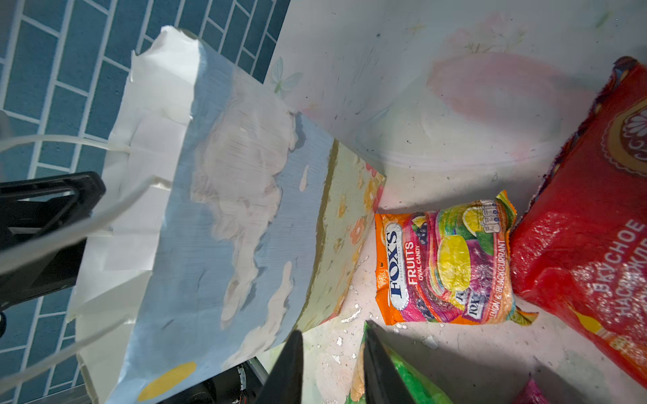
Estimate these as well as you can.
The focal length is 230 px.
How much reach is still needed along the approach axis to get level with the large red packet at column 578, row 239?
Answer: 79 millimeters.
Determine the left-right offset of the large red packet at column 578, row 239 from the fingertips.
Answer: 184 millimeters right.
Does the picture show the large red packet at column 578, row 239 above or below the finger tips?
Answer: Above.
